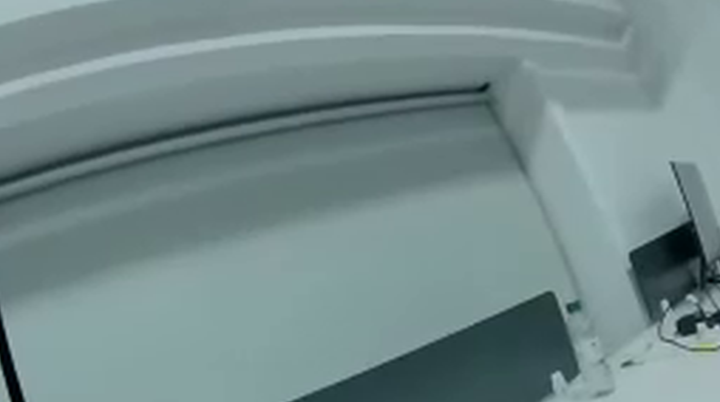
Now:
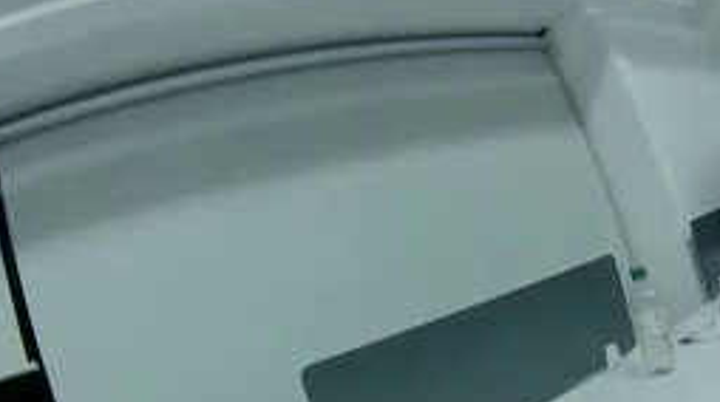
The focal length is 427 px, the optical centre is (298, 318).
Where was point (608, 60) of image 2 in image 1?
[545, 110]
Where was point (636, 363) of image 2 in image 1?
[579, 388]
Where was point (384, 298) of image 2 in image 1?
[346, 343]
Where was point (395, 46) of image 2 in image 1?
[349, 110]
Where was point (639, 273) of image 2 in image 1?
[574, 306]
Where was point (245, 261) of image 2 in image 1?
[216, 314]
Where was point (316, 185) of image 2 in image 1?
[279, 241]
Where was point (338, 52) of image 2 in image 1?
[297, 117]
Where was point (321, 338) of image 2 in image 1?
[286, 379]
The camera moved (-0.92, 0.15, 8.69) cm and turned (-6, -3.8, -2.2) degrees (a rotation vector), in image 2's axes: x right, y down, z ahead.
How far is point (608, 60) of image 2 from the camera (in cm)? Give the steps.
Match in image 1: (545, 110)
Lens distortion: too large to triangulate
Depth ≈ 107.9 cm
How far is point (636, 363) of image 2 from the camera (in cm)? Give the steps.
Match in image 1: (579, 388)
Lens distortion: too large to triangulate
Depth ≈ 82.1 cm
